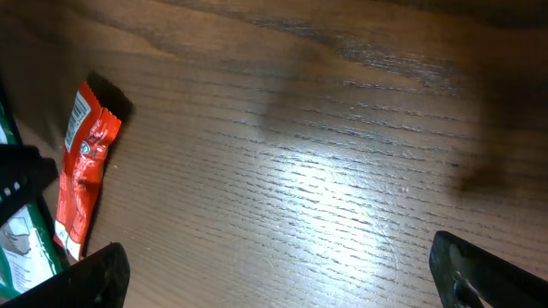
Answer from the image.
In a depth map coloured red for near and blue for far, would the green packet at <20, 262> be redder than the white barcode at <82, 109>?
no
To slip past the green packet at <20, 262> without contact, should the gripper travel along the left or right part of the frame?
right
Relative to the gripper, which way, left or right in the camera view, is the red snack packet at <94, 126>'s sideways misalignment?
left
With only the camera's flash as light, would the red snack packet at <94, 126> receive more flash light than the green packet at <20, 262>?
yes
